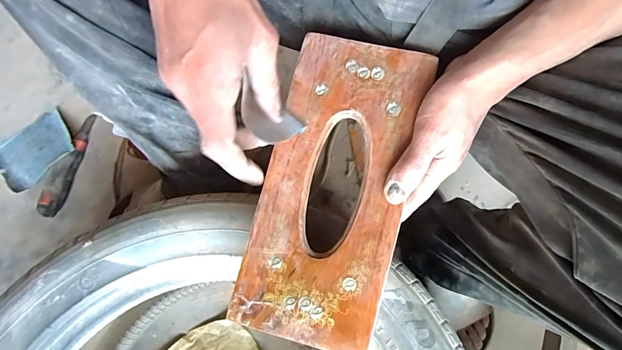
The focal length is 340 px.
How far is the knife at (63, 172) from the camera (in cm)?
61.7
